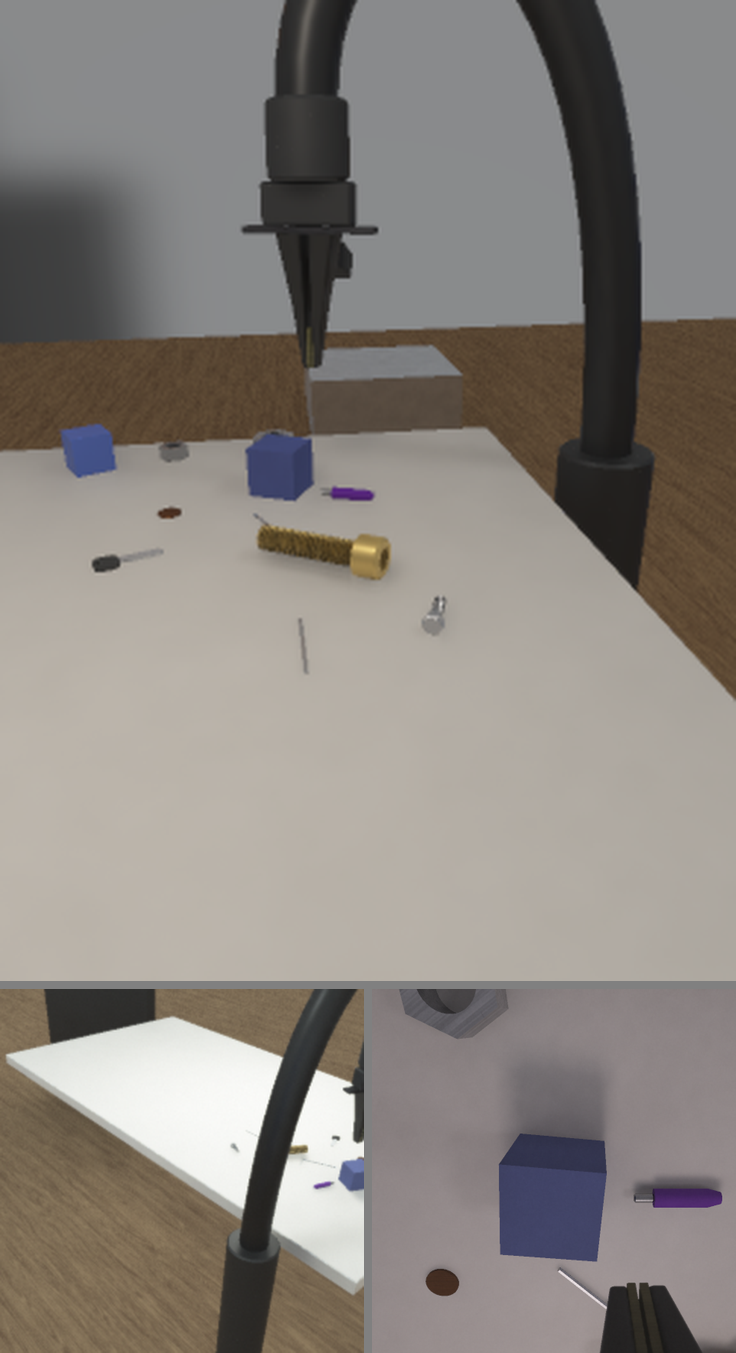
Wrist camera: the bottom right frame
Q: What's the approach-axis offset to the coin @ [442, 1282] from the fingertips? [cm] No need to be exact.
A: About 12 cm along the axis.
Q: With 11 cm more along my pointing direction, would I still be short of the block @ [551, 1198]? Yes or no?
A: no
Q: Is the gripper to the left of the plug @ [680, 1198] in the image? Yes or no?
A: yes
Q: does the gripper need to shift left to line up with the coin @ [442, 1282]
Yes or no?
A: yes
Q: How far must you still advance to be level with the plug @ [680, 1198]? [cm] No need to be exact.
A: About 10 cm, forward only.
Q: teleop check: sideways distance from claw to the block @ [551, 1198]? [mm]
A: Roughly 28 mm to the left for the block @ [551, 1198].
